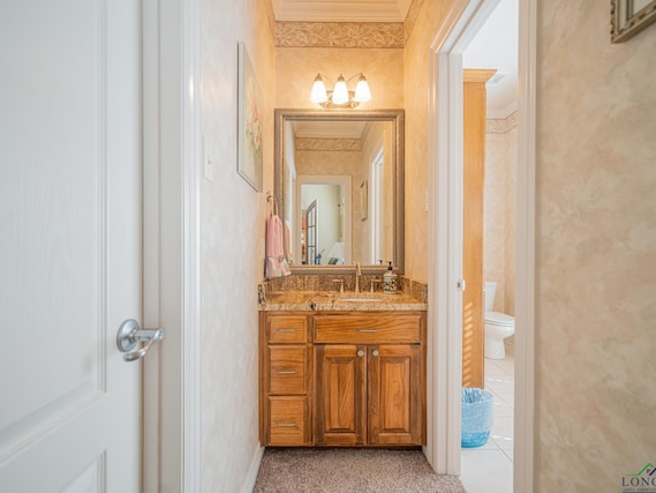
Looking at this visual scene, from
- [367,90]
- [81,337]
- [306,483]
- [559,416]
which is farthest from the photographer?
[367,90]

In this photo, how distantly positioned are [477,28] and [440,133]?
18.9 inches

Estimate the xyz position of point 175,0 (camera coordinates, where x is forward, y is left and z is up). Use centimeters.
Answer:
(85, 40, 65)

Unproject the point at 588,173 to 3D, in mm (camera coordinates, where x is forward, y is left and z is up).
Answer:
(696, -570, 159)

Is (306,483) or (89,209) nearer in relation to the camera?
(89,209)

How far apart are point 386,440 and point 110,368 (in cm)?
170

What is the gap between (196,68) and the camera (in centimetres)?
93

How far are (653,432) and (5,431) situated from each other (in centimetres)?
108

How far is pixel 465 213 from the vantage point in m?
2.47

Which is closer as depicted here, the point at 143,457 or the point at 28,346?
the point at 28,346

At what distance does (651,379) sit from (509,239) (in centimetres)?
367

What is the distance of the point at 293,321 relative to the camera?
1928mm

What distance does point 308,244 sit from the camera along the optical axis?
2.51 meters

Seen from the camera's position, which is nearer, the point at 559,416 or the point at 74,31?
the point at 74,31

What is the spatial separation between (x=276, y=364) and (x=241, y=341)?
1.61 ft

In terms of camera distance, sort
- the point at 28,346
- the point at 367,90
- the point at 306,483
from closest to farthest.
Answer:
the point at 28,346, the point at 306,483, the point at 367,90

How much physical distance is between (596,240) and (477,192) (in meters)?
1.90

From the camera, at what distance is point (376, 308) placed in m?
1.92

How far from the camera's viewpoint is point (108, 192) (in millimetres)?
721

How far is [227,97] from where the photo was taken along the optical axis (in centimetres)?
129

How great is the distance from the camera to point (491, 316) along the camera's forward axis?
3483 mm

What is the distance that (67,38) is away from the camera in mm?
614

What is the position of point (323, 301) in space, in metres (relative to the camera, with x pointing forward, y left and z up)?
(1.99, 0.03, -0.34)
